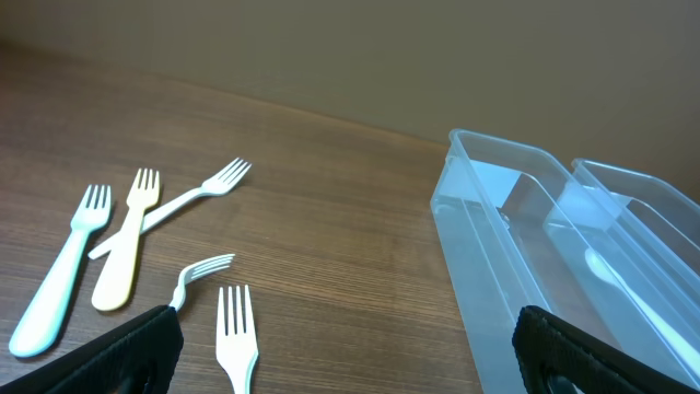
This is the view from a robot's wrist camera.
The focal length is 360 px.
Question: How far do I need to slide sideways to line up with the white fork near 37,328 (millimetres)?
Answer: Measured left/right from the fingertips, the white fork near 37,328 sits 191 mm left.

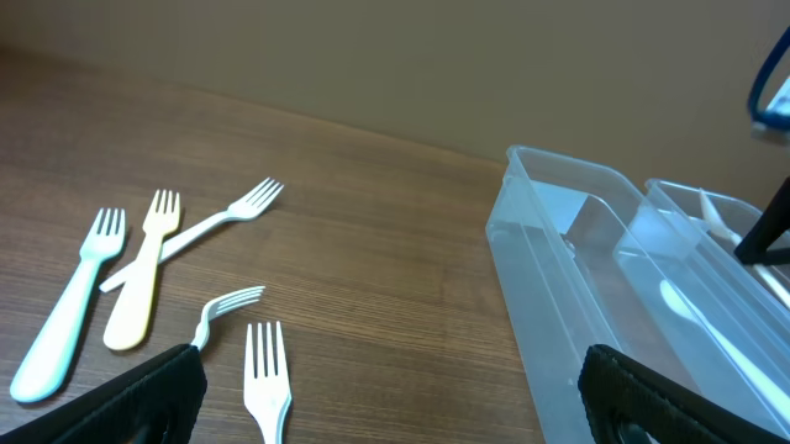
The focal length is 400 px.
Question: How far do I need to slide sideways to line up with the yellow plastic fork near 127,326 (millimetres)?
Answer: Measured left/right from the fingertips, the yellow plastic fork near 127,326 sits 167 mm left.

